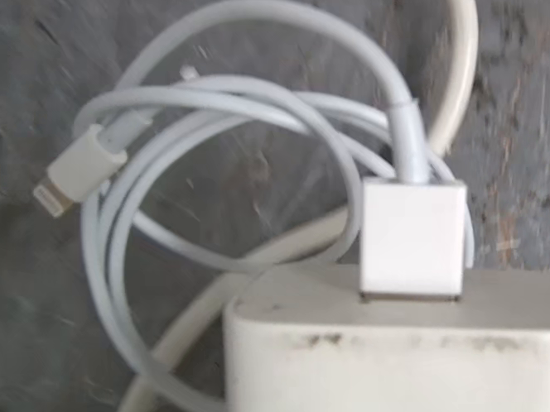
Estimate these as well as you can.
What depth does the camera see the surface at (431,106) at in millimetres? Approx. 154 mm
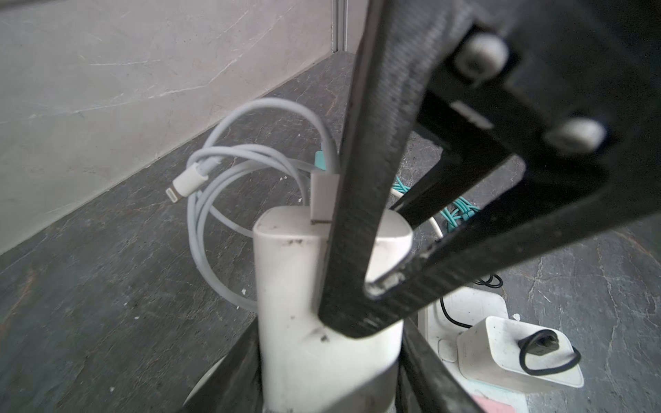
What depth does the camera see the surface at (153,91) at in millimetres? Approx. 392 mm
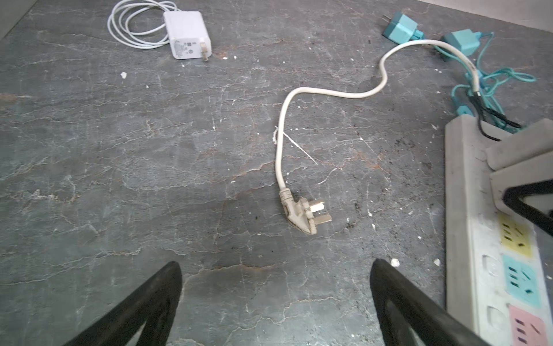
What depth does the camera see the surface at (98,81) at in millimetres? Approx. 236 mm
